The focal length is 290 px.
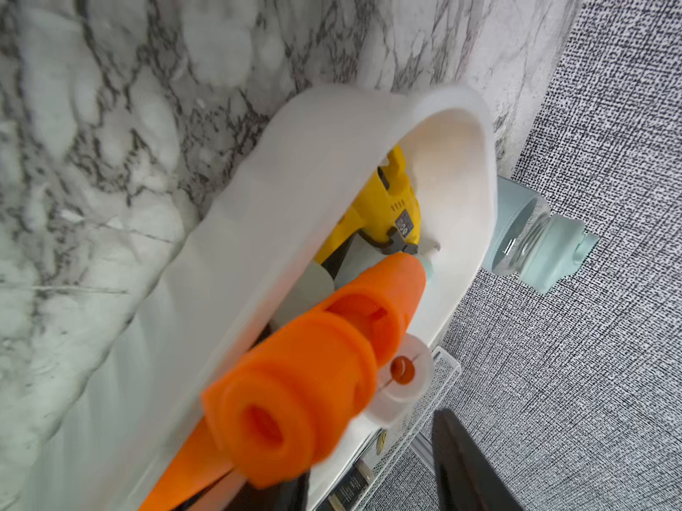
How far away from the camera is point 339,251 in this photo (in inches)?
5.73

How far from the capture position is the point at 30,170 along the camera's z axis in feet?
0.272

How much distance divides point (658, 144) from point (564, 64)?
12.7 cm

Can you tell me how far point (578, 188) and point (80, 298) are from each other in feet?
1.502

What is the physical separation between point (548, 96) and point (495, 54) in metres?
0.179

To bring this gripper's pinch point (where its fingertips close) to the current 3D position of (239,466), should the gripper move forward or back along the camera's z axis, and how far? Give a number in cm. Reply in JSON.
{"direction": "back", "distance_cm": 3.7}

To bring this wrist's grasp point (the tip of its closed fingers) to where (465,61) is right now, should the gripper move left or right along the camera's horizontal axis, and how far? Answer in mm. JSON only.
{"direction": "right", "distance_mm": 68}

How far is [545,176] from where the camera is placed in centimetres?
34.7

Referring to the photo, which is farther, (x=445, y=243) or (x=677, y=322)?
(x=677, y=322)

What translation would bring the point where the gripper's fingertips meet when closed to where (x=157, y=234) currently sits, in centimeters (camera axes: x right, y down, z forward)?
(-7.5, -5.9, 1.6)

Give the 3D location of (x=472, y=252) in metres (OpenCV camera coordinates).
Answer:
(0.089, -0.002, 0.183)

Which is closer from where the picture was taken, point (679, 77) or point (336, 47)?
point (336, 47)

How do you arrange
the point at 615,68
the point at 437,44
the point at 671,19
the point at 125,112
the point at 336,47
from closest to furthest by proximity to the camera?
the point at 125,112
the point at 336,47
the point at 437,44
the point at 671,19
the point at 615,68

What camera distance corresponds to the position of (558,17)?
22.2cm

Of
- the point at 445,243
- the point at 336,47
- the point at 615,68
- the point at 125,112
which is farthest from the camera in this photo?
the point at 615,68

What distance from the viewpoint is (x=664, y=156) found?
0.270 metres

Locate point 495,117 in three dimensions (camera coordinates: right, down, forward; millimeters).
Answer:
(133, -111, 235)

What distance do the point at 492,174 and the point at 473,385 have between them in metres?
0.591

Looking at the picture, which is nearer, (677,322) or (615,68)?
(615,68)

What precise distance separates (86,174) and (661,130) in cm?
45.1

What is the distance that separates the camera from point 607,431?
405 millimetres

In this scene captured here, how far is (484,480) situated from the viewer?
58 mm

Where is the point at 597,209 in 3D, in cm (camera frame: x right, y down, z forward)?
(32.0, -5.4, 32.8)

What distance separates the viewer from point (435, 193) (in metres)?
0.161

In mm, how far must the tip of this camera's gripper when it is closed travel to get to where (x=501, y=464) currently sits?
749

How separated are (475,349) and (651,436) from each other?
0.259 m

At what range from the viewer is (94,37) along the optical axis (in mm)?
78
